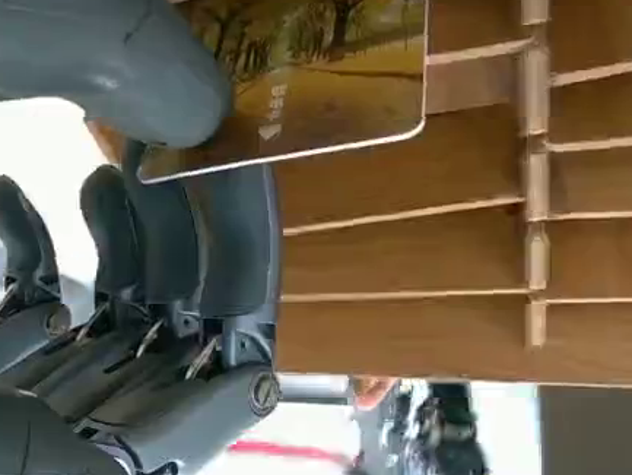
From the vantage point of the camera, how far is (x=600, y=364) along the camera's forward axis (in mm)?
194

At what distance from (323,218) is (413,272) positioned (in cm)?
3.4

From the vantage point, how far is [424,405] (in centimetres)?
207.2

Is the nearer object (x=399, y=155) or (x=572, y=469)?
(x=399, y=155)

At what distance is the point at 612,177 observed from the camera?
6.27 inches

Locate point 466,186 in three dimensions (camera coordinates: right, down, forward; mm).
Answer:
(36, -12, 162)

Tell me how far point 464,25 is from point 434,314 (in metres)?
0.102

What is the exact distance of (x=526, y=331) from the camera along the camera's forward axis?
0.638 feet

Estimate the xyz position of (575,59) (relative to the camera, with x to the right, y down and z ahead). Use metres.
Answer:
(0.050, -0.035, 0.133)

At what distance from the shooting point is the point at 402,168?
6.66 inches

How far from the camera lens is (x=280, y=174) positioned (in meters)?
0.182

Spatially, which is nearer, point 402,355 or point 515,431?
point 402,355

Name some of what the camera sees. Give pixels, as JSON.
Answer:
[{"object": "card", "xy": [307, 67]}]

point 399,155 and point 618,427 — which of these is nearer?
point 399,155

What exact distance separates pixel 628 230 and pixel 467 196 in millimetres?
49

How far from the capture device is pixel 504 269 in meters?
0.182

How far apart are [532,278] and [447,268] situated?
2.3 cm

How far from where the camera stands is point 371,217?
0.551 ft
